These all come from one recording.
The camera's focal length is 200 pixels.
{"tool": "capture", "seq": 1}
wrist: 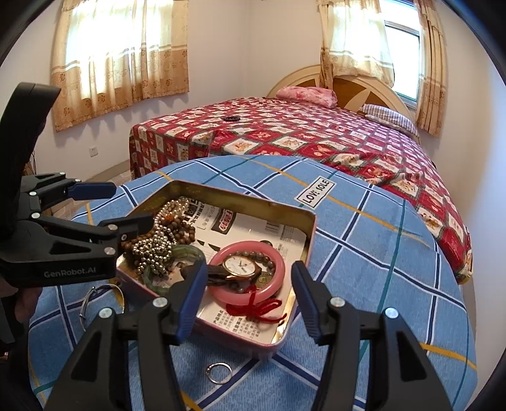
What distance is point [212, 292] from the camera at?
Roughly 16.5 centimeters
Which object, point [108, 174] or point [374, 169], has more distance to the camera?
Point [108, 174]
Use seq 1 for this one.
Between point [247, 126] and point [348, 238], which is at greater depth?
Point [247, 126]
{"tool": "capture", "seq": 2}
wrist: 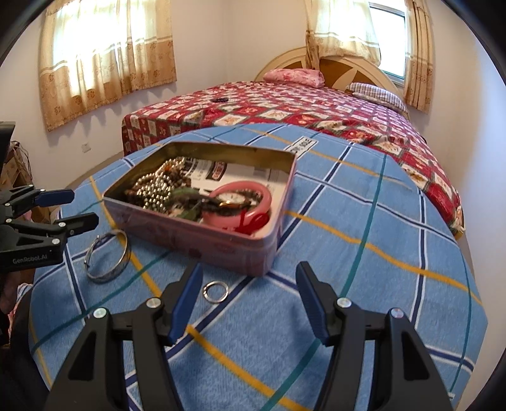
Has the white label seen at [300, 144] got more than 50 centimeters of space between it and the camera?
Nope
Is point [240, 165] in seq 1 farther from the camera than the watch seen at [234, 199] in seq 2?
Yep
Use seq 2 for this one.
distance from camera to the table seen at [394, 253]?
Roughly 15.5 centimeters
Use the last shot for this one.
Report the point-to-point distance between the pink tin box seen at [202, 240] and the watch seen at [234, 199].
Roughly 7.8 centimeters
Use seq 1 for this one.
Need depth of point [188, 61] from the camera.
Roughly 162.4 centimeters
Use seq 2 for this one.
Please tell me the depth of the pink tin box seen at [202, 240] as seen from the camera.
Roughly 14.8 centimeters
